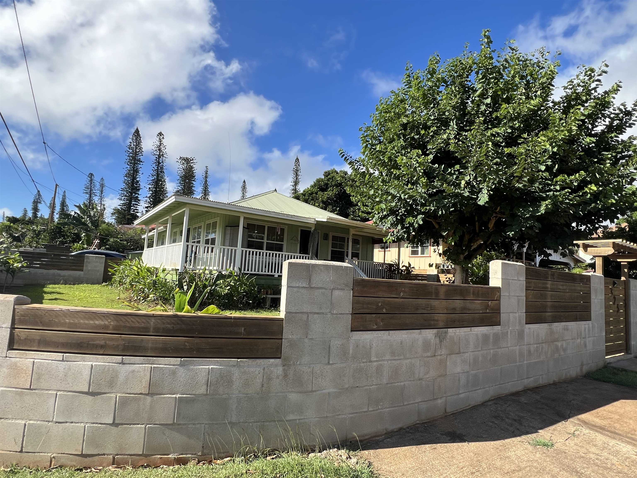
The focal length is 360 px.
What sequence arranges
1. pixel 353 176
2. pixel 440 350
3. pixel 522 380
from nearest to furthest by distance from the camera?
pixel 440 350, pixel 522 380, pixel 353 176

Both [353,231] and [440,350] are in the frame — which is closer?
[440,350]

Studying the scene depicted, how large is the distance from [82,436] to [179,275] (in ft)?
26.5

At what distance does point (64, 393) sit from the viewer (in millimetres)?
3068

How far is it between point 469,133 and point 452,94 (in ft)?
5.12

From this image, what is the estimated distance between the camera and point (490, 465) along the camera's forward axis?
345cm

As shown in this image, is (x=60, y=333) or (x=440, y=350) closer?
(x=60, y=333)

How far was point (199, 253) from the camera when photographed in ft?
39.0

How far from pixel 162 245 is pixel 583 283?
1474 cm

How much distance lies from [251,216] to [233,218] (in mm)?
1831

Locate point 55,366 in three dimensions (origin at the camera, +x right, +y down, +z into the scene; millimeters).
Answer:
(-2281, 1109, 3094)

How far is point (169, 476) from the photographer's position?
2.92 metres

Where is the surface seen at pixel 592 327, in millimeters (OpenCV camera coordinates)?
(5578, 1802, 7238)

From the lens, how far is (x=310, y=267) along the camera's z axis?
11.9 feet

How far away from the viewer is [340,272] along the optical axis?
149 inches

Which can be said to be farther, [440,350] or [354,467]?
[440,350]

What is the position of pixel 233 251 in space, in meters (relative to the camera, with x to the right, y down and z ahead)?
(-2.96, 0.45, 12.35)

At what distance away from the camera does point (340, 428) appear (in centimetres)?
368

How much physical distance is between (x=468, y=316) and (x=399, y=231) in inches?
223

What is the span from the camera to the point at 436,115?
9312 mm

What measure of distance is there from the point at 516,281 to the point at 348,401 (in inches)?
135

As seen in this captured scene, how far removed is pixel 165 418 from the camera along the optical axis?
3.15 metres

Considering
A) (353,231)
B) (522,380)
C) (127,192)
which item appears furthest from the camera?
(127,192)
